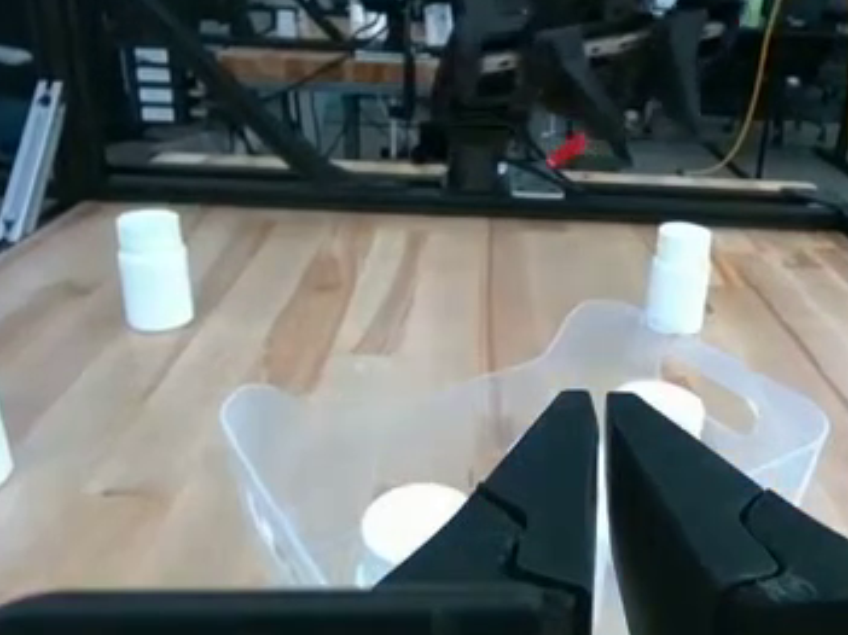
[request] From end to end, how long is the bottle at x=150, y=252?
Options: 7.5 cm | 2.3 cm | 4.1 cm | 13.5 cm
[reply] 7.5 cm
[request] depth of the bottle at x=150, y=252
Options: 87.0 cm | 48.4 cm
[reply] 48.4 cm
